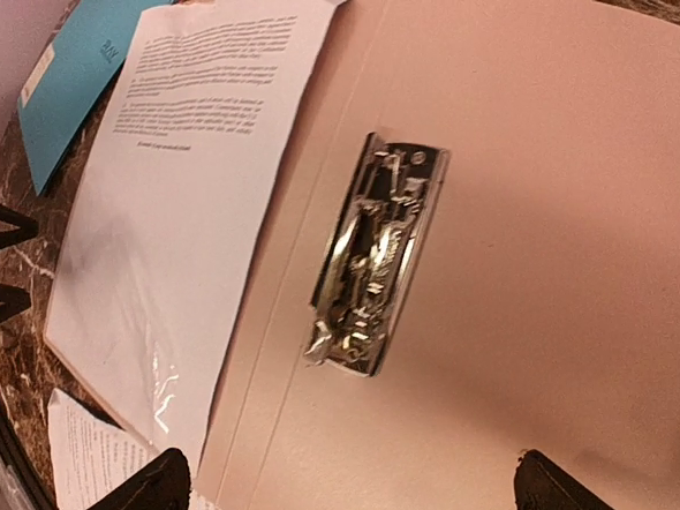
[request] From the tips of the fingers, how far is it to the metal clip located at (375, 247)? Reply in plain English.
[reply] Distance from the fingertips to the metal clip located at (375, 247): 94 mm.
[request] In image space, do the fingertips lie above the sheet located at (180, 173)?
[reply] No.
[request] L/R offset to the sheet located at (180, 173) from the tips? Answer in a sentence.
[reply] With respect to the gripper tips, the lateral displacement of the sheet located at (180, 173) is 105 mm left.
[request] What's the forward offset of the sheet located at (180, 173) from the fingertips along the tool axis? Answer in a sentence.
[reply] To be level with the sheet located at (180, 173), the gripper must still advance 161 mm.
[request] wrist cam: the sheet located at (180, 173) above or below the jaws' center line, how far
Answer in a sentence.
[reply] The TCP, moving up or down in the tool frame to center on the sheet located at (180, 173), needs to go 50 mm up.
